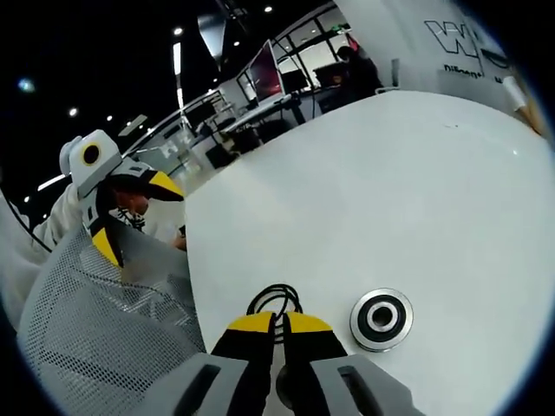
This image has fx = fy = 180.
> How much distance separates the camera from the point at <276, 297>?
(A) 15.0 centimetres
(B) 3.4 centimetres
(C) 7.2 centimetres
A
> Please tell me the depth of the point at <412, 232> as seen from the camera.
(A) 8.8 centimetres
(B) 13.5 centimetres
B
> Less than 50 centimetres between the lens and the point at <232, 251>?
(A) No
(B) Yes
B
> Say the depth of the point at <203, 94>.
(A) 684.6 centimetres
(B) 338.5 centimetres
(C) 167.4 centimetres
B
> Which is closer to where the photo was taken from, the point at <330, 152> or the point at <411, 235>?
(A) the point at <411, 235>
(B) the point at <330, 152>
A
